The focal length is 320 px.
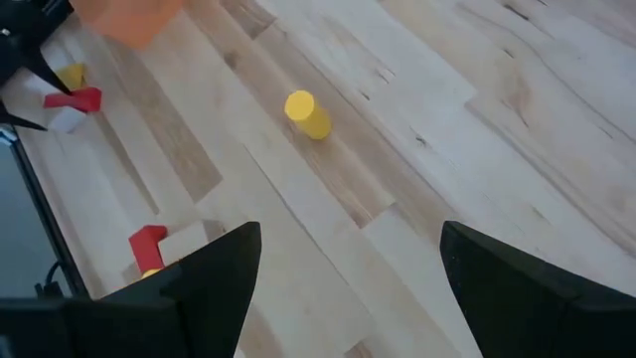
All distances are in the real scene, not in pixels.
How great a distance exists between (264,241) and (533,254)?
0.833ft

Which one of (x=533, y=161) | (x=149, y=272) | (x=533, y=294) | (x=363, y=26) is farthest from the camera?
(x=363, y=26)

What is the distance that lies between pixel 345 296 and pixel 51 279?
369 millimetres

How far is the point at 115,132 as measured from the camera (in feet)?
1.433

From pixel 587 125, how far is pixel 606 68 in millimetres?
56

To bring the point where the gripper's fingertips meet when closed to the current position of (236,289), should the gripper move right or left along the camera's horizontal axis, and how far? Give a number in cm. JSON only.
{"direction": "left", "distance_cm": 3.3}

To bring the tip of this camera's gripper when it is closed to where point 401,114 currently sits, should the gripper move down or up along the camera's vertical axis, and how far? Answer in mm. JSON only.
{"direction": "up", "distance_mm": 88}

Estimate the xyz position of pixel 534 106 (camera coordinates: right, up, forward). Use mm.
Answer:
(197, 70, 295)

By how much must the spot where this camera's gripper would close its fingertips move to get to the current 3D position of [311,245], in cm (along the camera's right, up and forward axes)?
(-2.0, -4.6, 22.2)

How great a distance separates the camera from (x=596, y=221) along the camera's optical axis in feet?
0.872

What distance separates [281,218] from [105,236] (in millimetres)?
245

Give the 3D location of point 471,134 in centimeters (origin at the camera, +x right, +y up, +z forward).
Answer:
(14.4, 4.6, 30.6)

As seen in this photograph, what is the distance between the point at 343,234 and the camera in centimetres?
32.4

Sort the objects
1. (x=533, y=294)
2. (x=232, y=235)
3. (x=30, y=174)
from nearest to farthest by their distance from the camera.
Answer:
1. (x=533, y=294)
2. (x=232, y=235)
3. (x=30, y=174)

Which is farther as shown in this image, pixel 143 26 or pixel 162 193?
pixel 143 26

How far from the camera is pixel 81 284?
0.406m

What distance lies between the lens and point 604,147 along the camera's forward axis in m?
0.273

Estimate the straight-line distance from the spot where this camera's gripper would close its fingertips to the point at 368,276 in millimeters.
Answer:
216

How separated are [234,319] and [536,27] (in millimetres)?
370

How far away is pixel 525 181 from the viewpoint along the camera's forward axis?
0.286 metres

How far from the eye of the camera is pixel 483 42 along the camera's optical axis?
0.318 metres

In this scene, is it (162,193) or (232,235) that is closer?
(232,235)

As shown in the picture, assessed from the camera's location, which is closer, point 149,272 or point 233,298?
point 233,298

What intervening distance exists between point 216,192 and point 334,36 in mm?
226

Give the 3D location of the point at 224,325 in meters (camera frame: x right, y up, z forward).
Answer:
(-0.023, -0.034, 0.077)

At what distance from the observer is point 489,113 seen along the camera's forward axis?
305 millimetres

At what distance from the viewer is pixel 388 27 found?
1.149 ft
